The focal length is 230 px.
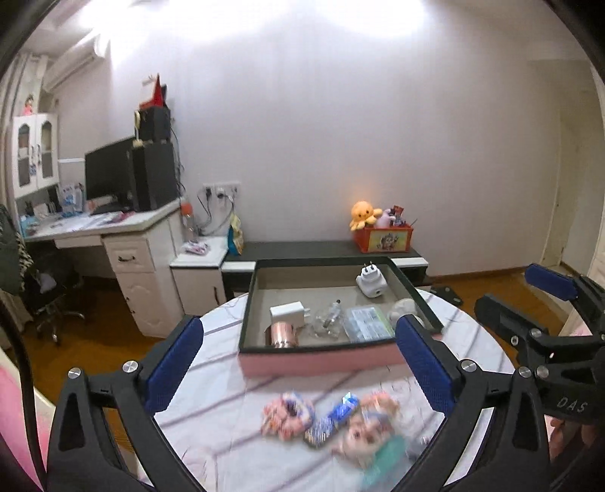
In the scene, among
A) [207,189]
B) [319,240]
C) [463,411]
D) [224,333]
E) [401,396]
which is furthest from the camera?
[319,240]

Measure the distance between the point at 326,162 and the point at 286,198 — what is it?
1.047 feet

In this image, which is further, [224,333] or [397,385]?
[224,333]

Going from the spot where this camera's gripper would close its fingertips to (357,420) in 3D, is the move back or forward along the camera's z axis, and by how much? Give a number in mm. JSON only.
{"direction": "forward", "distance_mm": 52}

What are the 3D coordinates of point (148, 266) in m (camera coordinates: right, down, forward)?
(-0.697, 0.080, 0.931)

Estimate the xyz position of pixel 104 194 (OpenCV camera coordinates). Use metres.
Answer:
(-1.275, -0.364, 1.113)

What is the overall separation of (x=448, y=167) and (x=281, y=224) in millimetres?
1223

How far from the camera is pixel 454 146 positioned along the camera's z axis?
48.68 inches

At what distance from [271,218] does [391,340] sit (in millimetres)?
1225

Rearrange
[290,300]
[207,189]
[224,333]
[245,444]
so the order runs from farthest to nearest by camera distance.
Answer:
[207,189] > [290,300] > [224,333] > [245,444]

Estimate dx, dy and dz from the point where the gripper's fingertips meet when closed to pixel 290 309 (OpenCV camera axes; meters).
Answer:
(-0.009, 0.052, 0.197)

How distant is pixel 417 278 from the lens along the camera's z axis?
3.924 ft

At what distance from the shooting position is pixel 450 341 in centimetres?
28.9

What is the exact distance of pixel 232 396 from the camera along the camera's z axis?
23.0 cm

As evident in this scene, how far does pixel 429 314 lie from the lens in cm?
29.2

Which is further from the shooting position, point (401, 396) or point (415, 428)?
point (401, 396)

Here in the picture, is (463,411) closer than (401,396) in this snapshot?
Yes

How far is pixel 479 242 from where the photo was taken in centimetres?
152.6

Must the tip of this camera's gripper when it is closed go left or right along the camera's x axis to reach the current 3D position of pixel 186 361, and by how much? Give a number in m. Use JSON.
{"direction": "left", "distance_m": 0.048}

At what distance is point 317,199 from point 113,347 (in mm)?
1575

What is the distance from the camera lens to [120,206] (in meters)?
1.14

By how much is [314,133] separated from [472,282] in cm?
177.3

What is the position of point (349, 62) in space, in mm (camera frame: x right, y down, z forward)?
(312, -1121, 1039)

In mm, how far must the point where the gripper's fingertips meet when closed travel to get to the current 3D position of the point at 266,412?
161

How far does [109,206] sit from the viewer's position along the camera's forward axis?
1165 millimetres

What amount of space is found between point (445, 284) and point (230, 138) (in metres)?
1.88

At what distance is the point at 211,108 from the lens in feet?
3.69
